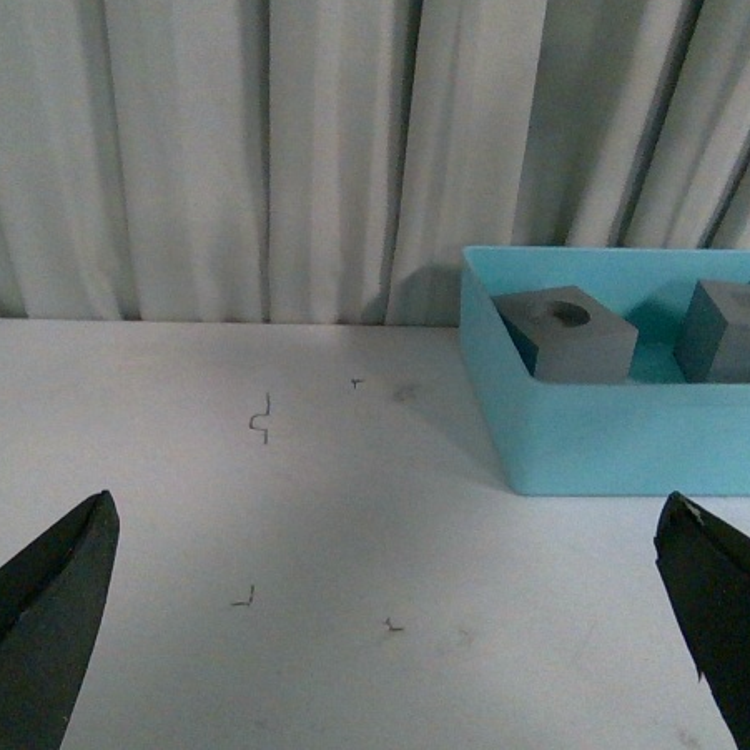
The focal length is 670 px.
[request] How far must the end effector move forward until its tips are level with the cube near (567,335)? Tell me briefly.
[reply] The remaining forward travel before the fingers are even with the cube near (567,335) is 0.367m.
[request] From the wrist camera, does the cube near (567,335) show up left or right of the gripper? Tell me briefly.
[reply] Horizontally, the cube near (567,335) is offset from the gripper to the right.
